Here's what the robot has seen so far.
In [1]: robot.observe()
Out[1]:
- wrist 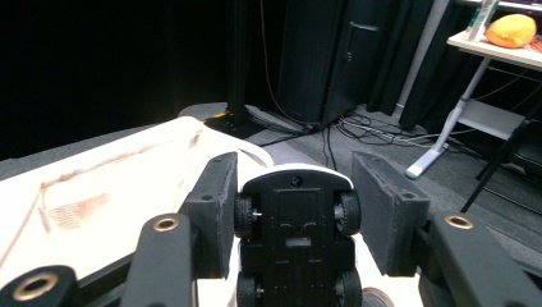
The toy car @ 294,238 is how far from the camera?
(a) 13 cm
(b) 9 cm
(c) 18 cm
(b)
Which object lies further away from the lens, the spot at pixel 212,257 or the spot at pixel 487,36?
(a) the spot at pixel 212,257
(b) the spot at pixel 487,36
(b)
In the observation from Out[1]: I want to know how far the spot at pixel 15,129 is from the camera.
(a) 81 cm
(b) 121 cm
(b)
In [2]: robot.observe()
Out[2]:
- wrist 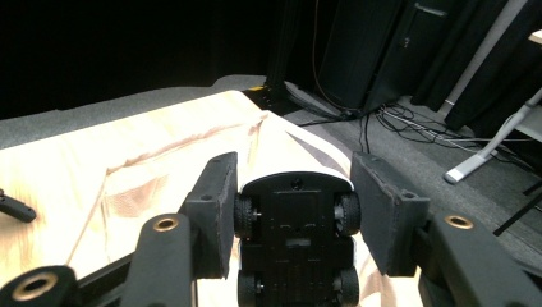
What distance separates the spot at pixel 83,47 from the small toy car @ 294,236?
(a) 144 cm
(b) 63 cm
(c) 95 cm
(a)
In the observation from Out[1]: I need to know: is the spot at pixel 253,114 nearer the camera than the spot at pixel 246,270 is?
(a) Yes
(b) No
(b)
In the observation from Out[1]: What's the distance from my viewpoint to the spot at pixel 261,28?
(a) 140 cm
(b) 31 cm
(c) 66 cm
(a)
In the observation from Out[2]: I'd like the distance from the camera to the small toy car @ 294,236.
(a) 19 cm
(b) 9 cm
(b)
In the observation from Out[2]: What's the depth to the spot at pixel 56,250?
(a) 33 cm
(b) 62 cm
(a)
